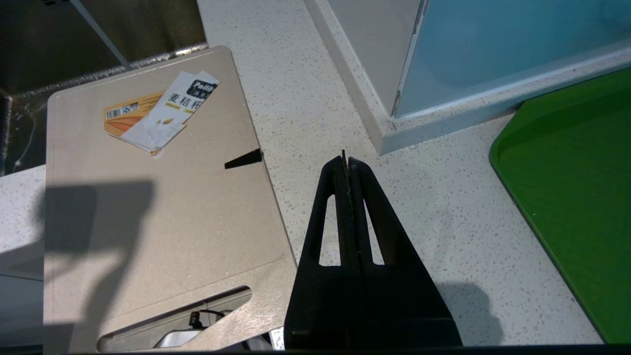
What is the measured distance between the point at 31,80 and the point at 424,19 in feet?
2.809

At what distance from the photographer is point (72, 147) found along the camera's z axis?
16.04 inches

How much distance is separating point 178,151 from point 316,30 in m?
0.262

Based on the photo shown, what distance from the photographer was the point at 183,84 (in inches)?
17.27

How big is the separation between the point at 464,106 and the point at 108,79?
1.540 ft

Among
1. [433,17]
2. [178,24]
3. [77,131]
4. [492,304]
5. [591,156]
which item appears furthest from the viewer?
[178,24]

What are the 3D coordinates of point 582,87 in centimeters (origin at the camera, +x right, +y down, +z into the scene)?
(31.6, -10.5, 36.6)

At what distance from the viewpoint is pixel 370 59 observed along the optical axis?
0.341 meters

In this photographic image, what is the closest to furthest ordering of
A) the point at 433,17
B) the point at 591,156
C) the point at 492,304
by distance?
the point at 433,17 < the point at 492,304 < the point at 591,156

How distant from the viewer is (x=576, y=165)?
1.174ft

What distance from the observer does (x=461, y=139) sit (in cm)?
38.1

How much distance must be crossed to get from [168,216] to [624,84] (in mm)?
548

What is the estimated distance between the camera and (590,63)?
1.193 ft

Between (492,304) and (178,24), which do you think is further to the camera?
(178,24)

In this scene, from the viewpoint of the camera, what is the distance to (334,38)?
404 mm

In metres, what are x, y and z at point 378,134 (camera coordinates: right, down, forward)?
(0.074, -0.048, 0.356)

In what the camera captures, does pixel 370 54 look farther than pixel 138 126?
No

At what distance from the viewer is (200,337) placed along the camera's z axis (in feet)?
1.013

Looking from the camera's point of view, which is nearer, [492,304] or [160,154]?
[492,304]

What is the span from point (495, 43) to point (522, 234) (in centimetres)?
19.6

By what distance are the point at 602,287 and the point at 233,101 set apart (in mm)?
453

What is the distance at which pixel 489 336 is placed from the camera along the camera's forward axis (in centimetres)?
29.5

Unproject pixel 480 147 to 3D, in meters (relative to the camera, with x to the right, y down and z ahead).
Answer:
(0.200, -0.036, 0.376)
